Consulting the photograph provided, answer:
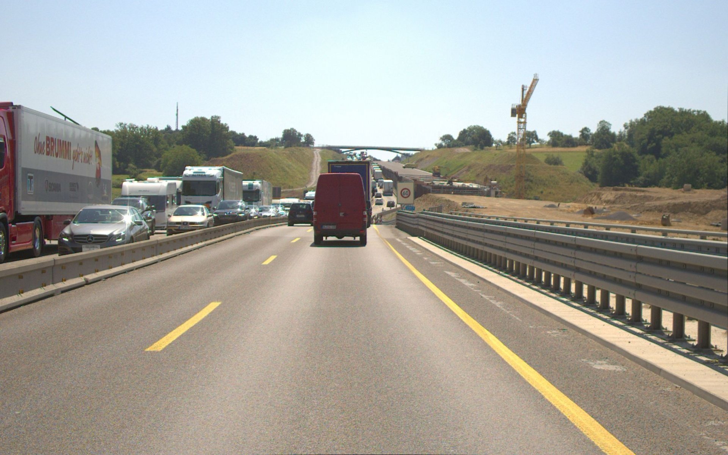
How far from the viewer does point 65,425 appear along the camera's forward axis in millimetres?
9001

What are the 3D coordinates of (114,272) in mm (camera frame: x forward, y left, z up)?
(25833, 4908, -978)

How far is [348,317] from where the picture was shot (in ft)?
58.5

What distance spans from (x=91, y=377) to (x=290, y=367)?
6.23ft

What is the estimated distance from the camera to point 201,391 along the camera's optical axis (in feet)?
34.8

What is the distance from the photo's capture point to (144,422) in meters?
9.14

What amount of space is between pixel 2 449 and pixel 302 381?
3.76 meters

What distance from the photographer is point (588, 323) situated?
1652 cm

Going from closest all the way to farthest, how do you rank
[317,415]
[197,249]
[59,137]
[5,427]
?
[5,427], [317,415], [59,137], [197,249]

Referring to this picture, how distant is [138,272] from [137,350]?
1438 centimetres

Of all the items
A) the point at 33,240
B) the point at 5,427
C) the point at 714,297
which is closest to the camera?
the point at 5,427

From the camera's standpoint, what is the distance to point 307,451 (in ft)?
26.6

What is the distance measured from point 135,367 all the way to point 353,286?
12214mm

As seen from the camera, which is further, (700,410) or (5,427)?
(700,410)

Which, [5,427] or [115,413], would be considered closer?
[5,427]

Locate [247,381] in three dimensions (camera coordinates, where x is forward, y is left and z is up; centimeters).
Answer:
(1135, 100, -138)

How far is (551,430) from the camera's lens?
8.92m

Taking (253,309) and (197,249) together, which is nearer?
(253,309)

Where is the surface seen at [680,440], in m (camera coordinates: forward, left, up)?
(8.71, -2.13, -1.45)

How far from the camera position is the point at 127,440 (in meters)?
8.51

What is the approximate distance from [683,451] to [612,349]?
5937 millimetres

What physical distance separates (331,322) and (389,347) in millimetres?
3146

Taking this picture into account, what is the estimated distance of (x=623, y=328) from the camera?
52.2 feet
